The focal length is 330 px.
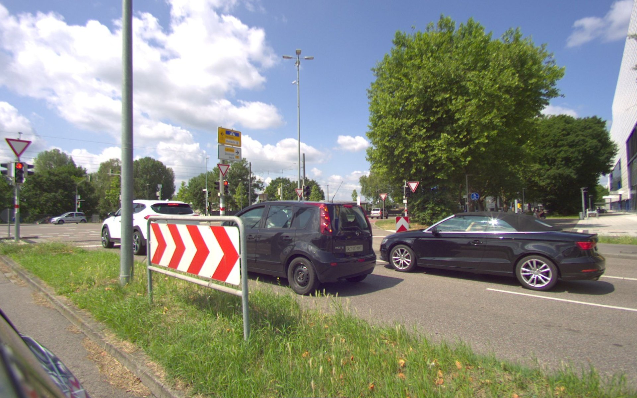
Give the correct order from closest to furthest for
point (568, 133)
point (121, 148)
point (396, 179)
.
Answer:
point (121, 148), point (396, 179), point (568, 133)

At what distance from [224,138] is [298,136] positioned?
9.35m

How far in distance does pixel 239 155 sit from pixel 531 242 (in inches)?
673

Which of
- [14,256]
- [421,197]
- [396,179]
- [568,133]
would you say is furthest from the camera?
[568,133]

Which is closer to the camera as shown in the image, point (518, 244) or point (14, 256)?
point (518, 244)

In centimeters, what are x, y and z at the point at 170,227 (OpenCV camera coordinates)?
(-422, 83, 976)

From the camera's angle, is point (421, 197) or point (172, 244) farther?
point (421, 197)

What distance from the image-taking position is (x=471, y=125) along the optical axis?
23611mm

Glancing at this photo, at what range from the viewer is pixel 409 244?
298 inches

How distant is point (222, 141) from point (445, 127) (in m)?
16.9

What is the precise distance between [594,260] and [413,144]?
825 inches

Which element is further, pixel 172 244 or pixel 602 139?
pixel 602 139

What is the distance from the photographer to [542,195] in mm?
78963

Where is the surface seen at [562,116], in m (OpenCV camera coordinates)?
(46.28, -14.77, 61.63)

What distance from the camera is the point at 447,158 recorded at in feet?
81.7

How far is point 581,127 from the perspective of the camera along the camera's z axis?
56368 millimetres

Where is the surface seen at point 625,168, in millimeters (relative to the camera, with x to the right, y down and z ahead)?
(75081, -6794, 79716)

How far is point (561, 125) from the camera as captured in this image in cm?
5654

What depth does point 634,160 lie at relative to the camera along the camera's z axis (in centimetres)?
6304

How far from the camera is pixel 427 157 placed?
25782 mm

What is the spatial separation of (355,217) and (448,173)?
25.4 meters

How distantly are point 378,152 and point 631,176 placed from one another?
243 feet

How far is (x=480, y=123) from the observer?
22578 mm
